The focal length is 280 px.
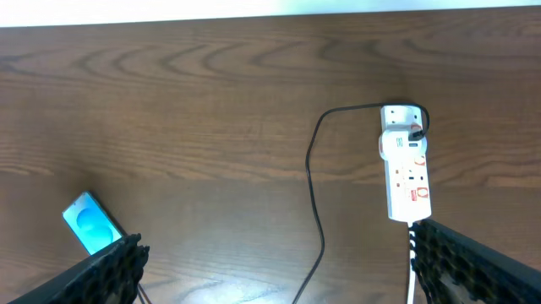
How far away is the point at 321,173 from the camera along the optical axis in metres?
0.501

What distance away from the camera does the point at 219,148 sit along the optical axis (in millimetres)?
531

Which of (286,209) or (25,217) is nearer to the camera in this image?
(286,209)

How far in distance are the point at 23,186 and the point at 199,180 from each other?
1.226ft

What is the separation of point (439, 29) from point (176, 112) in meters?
0.550

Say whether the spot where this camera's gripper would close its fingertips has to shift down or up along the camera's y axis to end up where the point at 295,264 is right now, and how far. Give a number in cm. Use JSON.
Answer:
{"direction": "down", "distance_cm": 16.2}

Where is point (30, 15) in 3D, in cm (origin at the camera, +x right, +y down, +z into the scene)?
(-53.4, -30.3, 61.1)

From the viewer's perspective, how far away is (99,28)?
0.620m

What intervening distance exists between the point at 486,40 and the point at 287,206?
495 mm

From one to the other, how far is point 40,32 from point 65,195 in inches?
15.66

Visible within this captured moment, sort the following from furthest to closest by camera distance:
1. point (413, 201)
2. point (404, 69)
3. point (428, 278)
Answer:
point (404, 69)
point (413, 201)
point (428, 278)

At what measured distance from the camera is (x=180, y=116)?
0.554 metres

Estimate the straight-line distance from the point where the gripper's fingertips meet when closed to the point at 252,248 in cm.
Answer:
41.6

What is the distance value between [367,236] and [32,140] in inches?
27.61

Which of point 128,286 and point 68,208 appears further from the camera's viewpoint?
point 68,208

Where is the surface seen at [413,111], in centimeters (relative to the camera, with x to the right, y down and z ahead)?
(25.6, -7.0, 48.0)

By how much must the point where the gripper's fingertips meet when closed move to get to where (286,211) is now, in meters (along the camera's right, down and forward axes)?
(0.034, 0.074, 0.399)

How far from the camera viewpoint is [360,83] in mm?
529

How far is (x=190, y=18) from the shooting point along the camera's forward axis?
0.597 meters

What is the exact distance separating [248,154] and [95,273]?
0.448 m

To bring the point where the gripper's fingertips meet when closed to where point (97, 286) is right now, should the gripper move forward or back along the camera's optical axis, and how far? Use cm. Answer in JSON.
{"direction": "back", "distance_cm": 1.8}

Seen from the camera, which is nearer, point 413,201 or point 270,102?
point 413,201

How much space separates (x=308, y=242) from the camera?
18.83 inches

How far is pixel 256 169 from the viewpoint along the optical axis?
1.691 ft

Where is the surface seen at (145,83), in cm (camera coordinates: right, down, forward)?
(-25.8, -14.3, 57.9)

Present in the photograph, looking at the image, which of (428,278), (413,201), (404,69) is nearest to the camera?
(428,278)

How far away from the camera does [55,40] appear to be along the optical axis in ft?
2.056
